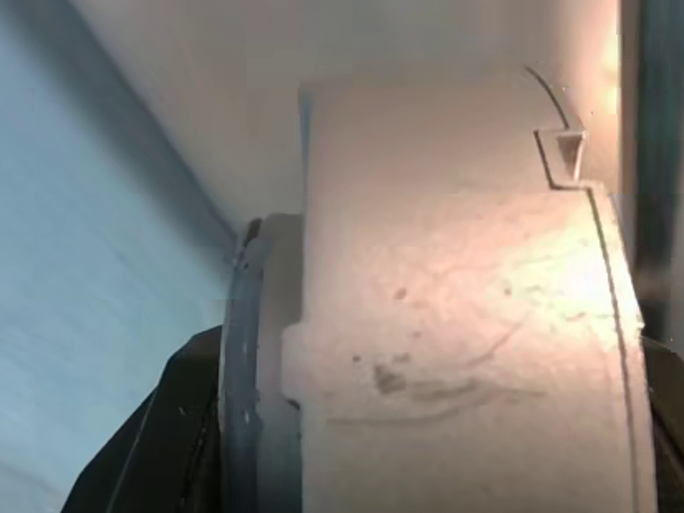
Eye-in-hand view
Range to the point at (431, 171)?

7.0 cm.

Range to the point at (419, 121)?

7.6 cm.

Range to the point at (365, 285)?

6.3 cm.

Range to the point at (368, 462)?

5.9 cm.

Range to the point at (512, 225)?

6.6 cm.

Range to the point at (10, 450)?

24.6 cm.

